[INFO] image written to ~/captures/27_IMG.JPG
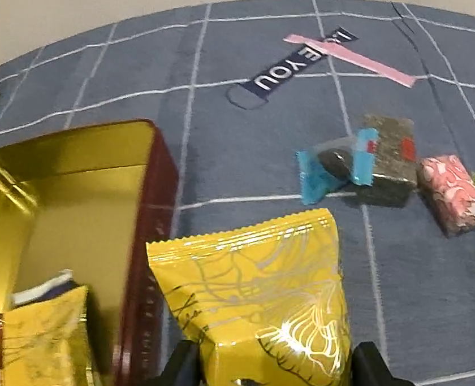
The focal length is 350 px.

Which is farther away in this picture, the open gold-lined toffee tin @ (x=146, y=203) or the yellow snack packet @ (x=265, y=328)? The open gold-lined toffee tin
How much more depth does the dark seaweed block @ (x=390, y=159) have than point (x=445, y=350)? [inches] Approximately 1.8 inches
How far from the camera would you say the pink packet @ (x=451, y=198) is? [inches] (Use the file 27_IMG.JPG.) Approximately 7.2 inches
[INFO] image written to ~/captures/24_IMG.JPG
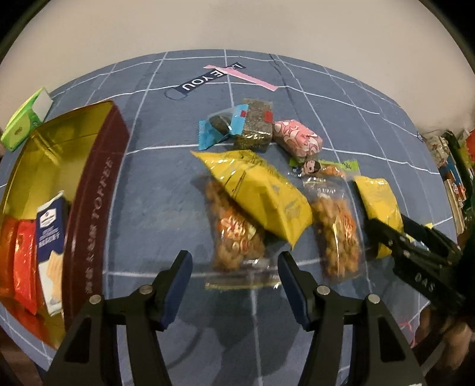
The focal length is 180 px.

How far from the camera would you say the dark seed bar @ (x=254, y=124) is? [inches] Approximately 6.4 inches
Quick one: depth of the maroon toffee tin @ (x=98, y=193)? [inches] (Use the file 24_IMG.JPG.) Approximately 4.9 inches
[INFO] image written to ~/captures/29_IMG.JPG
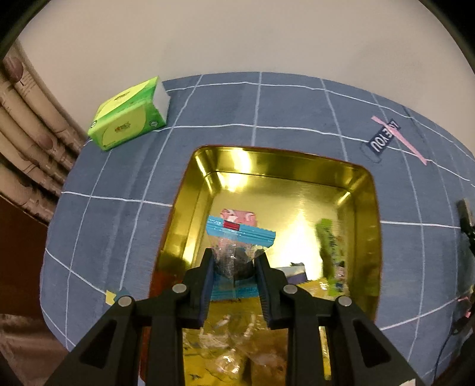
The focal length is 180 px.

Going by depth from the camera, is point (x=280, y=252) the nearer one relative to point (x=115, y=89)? Yep
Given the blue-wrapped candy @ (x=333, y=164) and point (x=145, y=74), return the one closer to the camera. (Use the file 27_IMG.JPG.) The blue-wrapped candy @ (x=333, y=164)
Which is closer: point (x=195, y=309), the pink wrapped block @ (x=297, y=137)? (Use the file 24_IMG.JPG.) Point (x=195, y=309)
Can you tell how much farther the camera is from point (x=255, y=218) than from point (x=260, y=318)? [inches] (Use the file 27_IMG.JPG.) Approximately 4.7 inches
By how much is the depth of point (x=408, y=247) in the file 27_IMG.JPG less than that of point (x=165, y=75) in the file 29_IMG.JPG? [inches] 5.2 inches
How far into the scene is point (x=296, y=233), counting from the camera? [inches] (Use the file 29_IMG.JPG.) Approximately 6.7 inches
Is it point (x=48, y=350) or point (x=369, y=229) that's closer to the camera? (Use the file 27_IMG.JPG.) Point (x=48, y=350)
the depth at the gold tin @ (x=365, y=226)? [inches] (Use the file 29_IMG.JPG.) Approximately 5.6 inches
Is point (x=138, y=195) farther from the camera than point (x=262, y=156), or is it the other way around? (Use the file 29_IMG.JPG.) Point (x=138, y=195)
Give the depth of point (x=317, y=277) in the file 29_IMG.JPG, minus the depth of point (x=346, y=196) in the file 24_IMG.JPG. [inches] -0.9 inches
